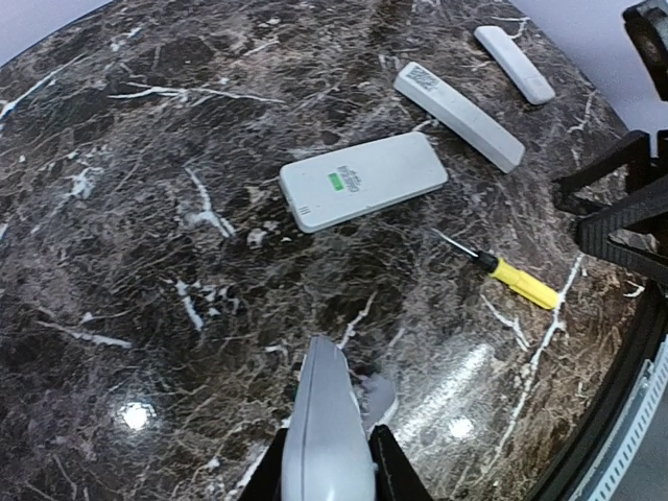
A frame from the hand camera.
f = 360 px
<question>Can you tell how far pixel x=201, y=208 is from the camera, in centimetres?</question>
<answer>roughly 26.3 centimetres</answer>
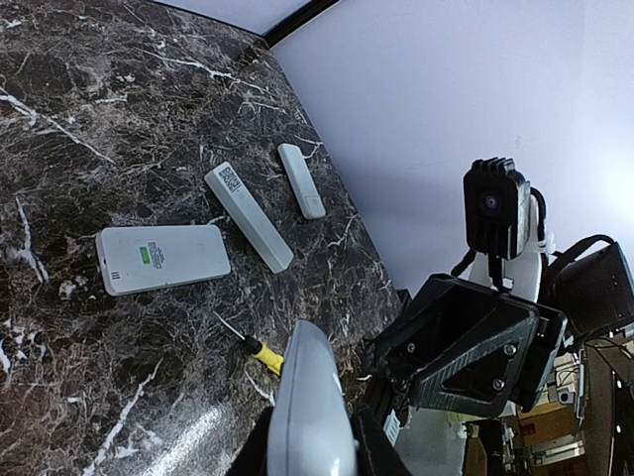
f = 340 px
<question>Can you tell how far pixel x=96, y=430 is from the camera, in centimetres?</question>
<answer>roughly 18.5 centimetres</answer>
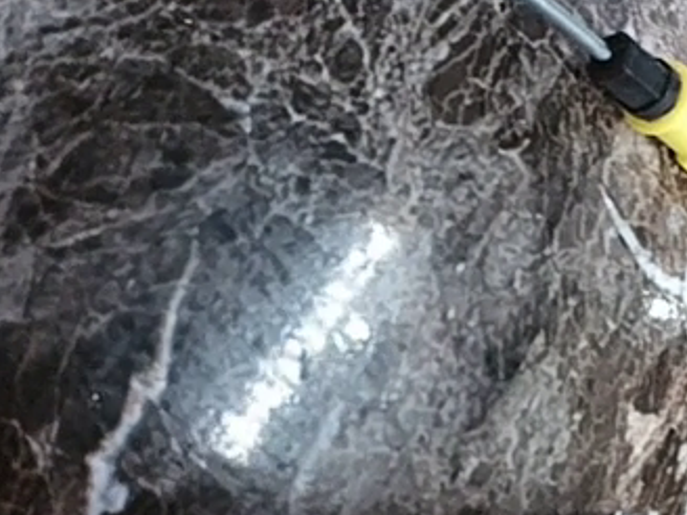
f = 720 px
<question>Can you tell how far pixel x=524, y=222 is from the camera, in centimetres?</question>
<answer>roughly 14.1 centimetres</answer>
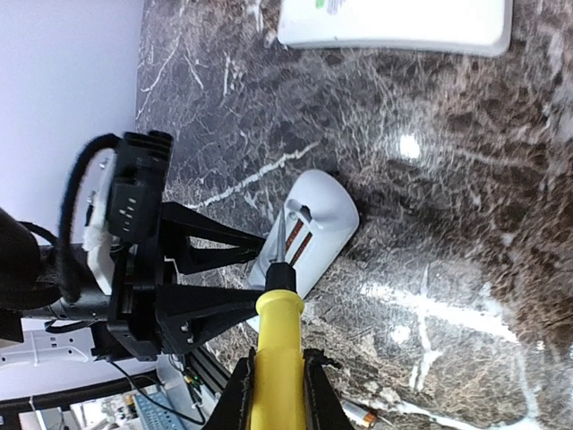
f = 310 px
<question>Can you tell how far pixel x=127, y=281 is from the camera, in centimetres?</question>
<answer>roughly 16.0 centimetres</answer>
